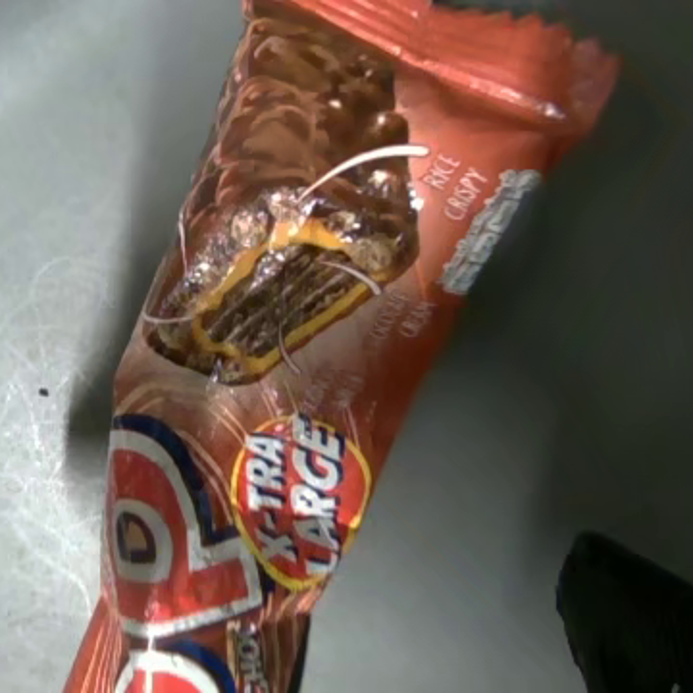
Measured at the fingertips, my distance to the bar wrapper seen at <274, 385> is 30 mm.
